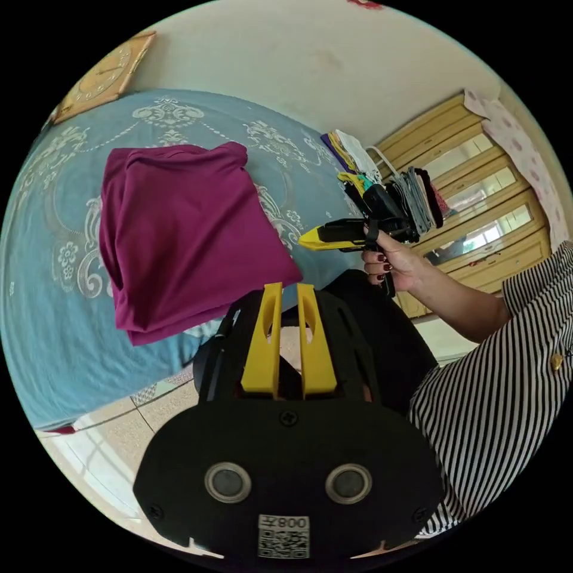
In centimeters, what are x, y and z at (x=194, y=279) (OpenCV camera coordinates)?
(-12.5, -1.5, 20.3)

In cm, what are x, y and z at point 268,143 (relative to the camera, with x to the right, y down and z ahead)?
(-7.3, -55.8, 48.6)

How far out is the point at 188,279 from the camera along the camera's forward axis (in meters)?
0.198

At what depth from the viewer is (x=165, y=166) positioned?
0.202 metres

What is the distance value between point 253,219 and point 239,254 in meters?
0.094

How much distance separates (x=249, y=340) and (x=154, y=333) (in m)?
0.151

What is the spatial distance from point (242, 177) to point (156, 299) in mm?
293

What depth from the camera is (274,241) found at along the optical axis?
1.048 ft

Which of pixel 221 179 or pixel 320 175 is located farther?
pixel 320 175

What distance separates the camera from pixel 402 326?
1.158 feet

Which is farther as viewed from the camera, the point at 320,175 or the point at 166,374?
the point at 320,175

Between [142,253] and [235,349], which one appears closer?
[235,349]

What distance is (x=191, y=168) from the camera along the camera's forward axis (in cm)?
24.3

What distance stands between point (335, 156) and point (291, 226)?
97.3 centimetres

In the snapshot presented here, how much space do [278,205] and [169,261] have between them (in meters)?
0.302

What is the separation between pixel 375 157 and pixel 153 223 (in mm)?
2122

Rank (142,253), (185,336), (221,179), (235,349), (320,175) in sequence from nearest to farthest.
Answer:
1. (235,349)
2. (142,253)
3. (185,336)
4. (221,179)
5. (320,175)

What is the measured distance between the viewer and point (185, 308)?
0.181 metres

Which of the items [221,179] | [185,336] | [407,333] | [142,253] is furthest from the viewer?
[407,333]

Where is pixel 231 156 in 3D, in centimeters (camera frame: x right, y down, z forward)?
(-12.5, -29.5, 28.5)

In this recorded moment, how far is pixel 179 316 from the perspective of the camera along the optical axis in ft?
0.567

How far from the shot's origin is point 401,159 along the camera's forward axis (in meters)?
1.165

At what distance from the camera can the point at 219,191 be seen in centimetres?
27.7
